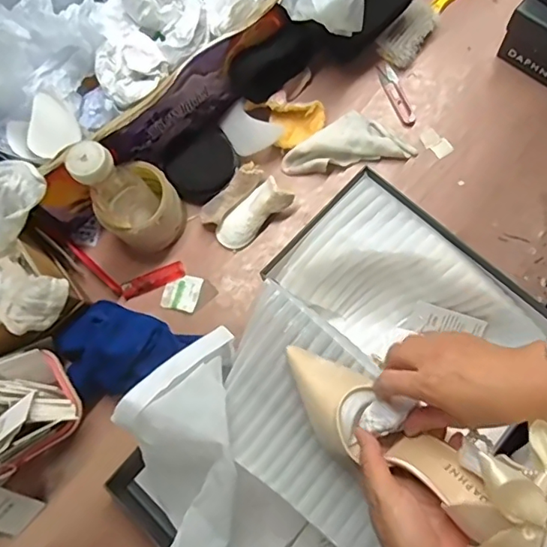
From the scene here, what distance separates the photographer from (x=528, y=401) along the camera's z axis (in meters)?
0.384

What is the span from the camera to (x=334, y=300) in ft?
1.980

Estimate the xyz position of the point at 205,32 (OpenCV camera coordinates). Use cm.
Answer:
(-7.7, -27.4, 58.0)

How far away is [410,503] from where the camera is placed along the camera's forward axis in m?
0.403

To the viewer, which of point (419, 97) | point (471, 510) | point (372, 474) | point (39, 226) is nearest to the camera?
point (471, 510)

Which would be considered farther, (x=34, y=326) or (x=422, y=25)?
(x=422, y=25)

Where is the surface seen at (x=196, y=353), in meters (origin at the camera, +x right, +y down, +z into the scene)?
(-0.072, 0.075, 0.521)

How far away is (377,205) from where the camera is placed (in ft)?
1.928

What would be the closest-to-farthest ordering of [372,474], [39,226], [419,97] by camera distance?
[372,474] < [39,226] < [419,97]

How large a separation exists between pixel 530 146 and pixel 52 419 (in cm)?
65.3

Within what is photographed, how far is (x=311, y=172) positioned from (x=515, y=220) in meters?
0.273

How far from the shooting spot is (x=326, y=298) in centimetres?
60.4

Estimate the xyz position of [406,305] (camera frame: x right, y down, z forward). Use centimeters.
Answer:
(15.5, 3.6, 59.6)

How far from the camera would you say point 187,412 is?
49.0cm

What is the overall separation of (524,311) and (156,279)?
436 millimetres

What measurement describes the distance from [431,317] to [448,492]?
222 mm

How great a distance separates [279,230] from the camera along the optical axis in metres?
0.668

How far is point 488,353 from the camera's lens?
411 millimetres

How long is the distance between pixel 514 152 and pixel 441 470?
1.451 ft

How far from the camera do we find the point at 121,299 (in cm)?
66.5

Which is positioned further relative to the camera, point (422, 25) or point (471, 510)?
point (422, 25)

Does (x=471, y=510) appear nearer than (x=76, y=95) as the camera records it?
Yes

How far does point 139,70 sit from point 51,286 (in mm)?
246
